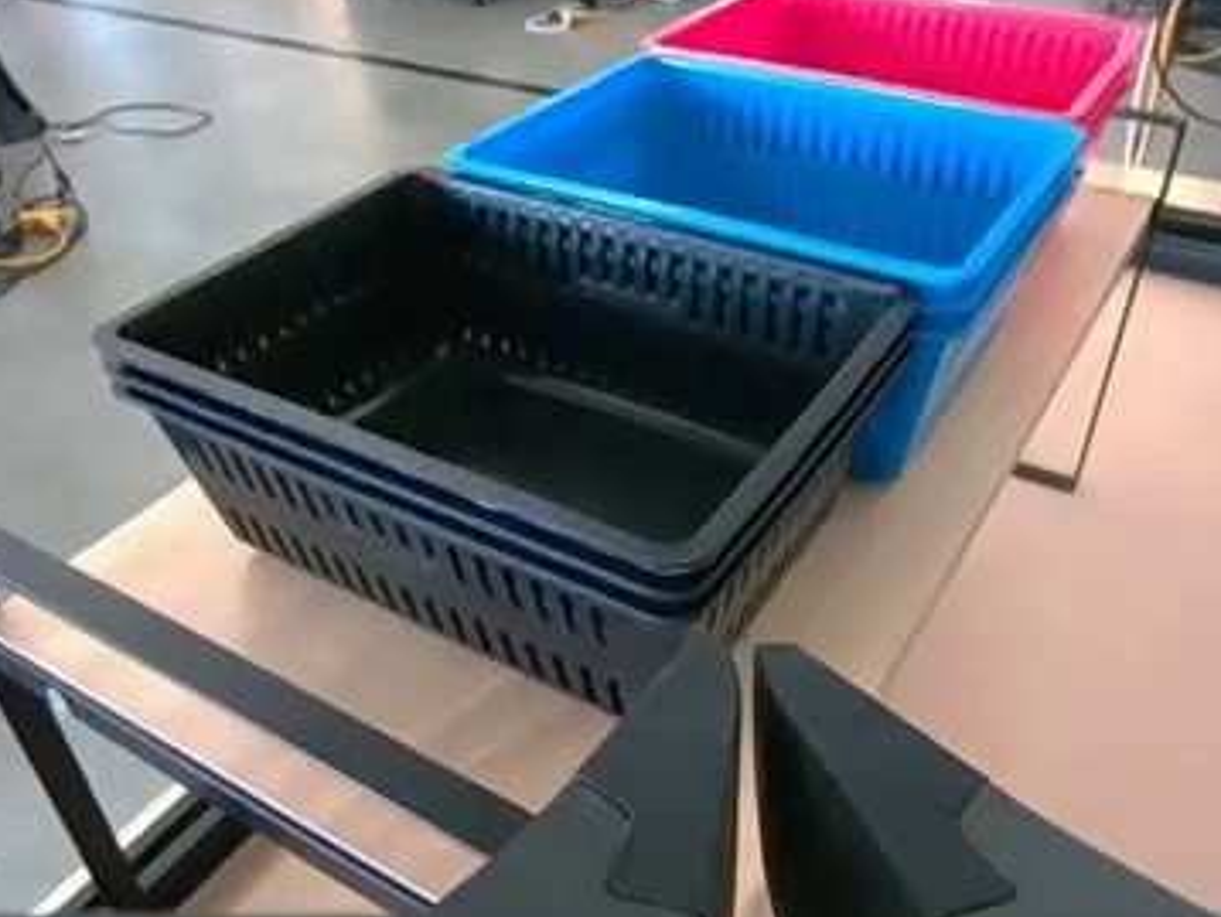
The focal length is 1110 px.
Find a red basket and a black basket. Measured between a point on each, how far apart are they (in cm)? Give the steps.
Red basket: at (1024, 59), depth ≈ 42.6 cm
Black basket: at (509, 400), depth ≈ 32.9 cm
Gap in the image plane ≈ 23.4 cm
Depth gap = 42.6 - 32.9 = 9.7 cm
Distance = sqrt(gap in the image plane^2 + depth gap^2) = sqrt(23.4^2 + 9.7^2) = 25.3 cm
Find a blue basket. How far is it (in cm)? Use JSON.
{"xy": [895, 189], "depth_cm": 36.1}
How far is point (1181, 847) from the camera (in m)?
0.383
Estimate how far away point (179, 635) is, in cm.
22.6
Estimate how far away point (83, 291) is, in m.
2.625
